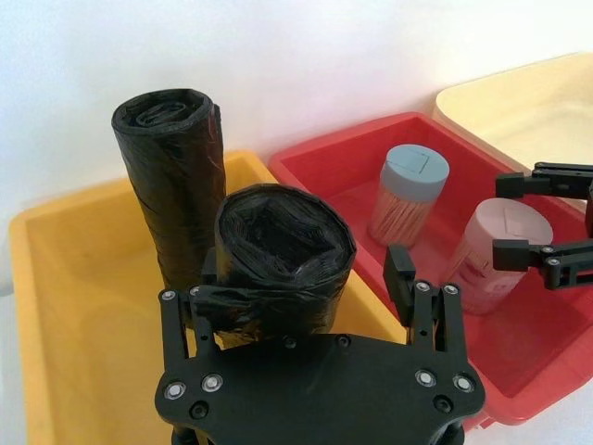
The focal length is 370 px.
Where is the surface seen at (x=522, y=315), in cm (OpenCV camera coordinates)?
(18.2, 7.4, 29.0)

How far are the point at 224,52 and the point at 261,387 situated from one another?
222mm

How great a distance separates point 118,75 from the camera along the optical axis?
0.226 metres

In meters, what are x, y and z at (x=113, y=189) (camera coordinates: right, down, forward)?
(-0.136, -0.026, 0.271)

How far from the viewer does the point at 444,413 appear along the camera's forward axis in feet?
0.317

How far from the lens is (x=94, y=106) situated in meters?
0.232

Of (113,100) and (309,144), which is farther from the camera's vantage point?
(309,144)

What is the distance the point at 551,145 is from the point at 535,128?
4.1 centimetres

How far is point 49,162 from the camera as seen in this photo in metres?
0.241

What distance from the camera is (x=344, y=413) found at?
0.097 metres

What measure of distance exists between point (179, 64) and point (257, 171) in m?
0.099

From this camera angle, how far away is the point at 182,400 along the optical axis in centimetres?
10.0

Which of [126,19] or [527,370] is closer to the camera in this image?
[126,19]

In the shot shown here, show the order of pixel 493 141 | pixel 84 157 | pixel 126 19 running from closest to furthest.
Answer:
pixel 126 19
pixel 84 157
pixel 493 141

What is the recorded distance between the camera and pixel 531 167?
439mm

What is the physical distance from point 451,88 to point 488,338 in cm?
27.5

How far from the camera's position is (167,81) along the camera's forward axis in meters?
0.242

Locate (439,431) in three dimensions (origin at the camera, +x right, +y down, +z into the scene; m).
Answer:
(0.037, 0.054, 0.094)

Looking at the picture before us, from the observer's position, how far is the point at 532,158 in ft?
1.484

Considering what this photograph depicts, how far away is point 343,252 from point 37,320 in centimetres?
18.1

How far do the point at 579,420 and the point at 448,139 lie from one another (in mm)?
241

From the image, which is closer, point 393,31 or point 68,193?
point 68,193

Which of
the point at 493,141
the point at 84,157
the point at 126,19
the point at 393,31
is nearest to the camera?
the point at 126,19
